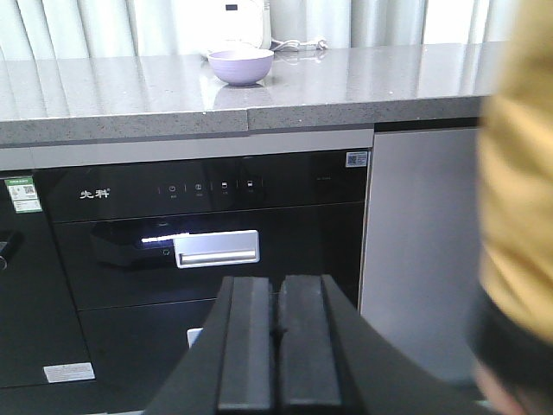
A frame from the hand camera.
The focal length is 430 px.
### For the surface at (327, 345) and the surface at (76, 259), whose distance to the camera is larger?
The surface at (76, 259)

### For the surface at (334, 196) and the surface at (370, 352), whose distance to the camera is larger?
The surface at (334, 196)

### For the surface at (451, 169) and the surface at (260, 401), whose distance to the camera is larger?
The surface at (451, 169)

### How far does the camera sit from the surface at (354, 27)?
~1.312m

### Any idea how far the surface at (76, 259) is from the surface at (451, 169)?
~0.740m

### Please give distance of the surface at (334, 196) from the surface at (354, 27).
~0.719m

